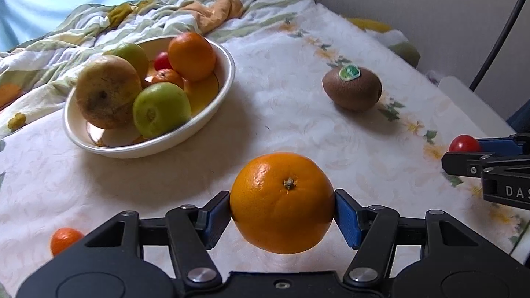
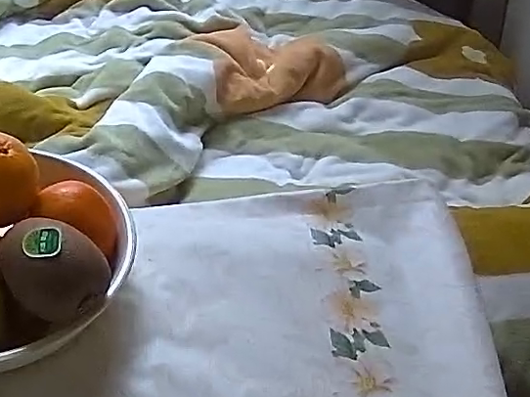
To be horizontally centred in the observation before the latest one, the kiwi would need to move left.
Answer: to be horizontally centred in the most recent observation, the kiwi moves right.
